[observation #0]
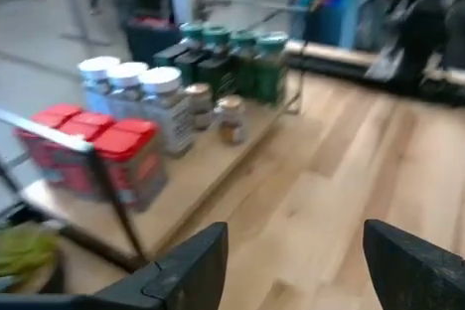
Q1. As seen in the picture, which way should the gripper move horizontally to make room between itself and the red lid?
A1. right

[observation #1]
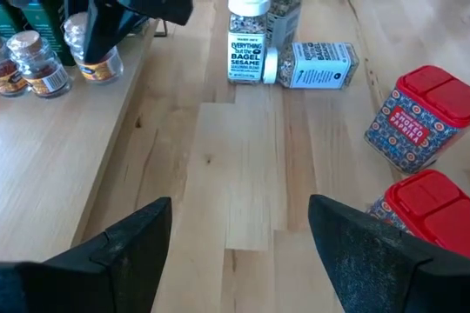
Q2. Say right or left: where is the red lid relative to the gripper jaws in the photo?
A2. right

